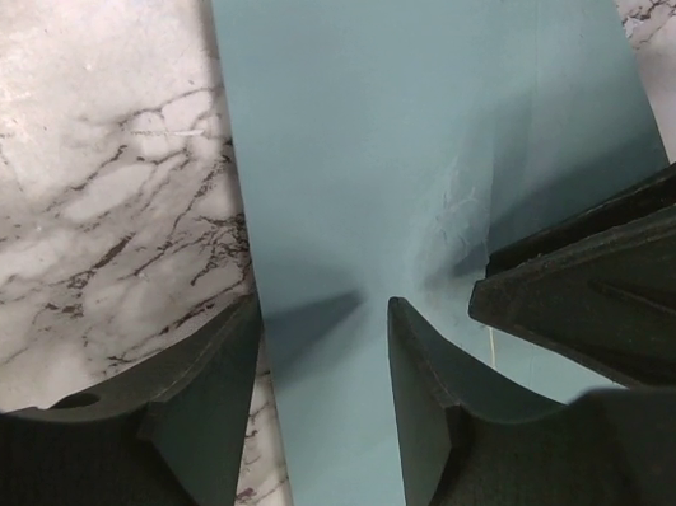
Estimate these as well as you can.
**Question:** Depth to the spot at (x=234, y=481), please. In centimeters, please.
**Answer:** 11.9 centimeters.

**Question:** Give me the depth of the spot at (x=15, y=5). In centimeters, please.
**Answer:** 11.2 centimeters.

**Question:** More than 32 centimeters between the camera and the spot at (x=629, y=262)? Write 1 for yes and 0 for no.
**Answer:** 0

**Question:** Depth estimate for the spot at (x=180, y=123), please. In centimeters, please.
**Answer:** 13.2 centimeters.

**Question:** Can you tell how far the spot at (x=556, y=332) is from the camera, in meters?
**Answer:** 0.146 meters.

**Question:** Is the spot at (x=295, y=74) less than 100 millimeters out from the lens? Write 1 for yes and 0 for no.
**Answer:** 0

